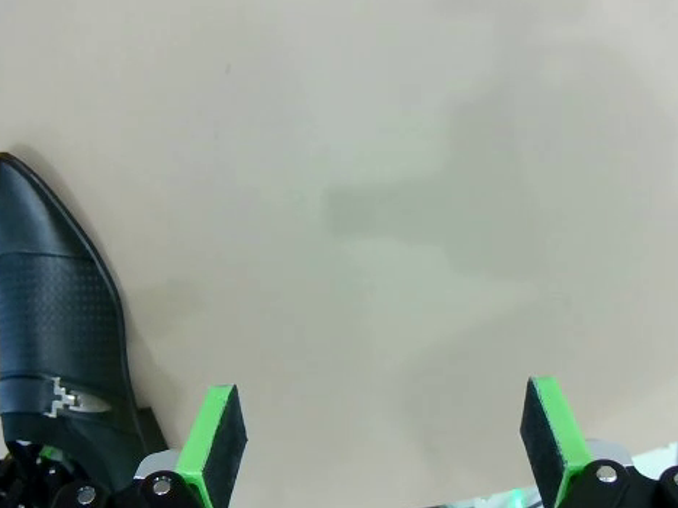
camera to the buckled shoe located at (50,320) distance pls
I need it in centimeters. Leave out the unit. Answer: 29.4
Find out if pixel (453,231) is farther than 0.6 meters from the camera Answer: No
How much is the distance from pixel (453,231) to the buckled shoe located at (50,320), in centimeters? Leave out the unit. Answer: 25.3
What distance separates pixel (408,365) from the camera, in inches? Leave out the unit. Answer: 13.0
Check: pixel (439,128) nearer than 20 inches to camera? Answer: Yes
